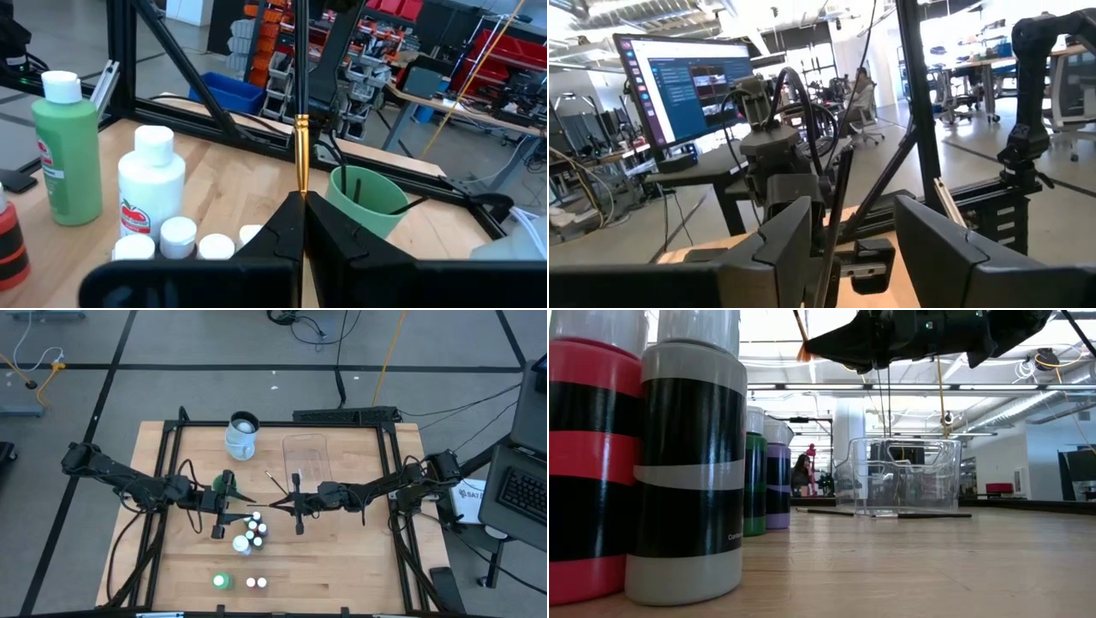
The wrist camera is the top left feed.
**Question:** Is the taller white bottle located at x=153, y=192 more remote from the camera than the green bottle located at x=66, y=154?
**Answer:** No

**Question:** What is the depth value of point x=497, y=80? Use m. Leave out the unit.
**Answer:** 3.468

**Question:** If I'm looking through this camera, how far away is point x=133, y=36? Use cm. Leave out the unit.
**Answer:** 47.8

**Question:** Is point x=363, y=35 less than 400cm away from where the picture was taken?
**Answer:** Yes

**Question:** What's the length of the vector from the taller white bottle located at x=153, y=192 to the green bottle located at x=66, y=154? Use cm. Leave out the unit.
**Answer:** 12.5

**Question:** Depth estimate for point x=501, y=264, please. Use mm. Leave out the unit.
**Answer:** 35

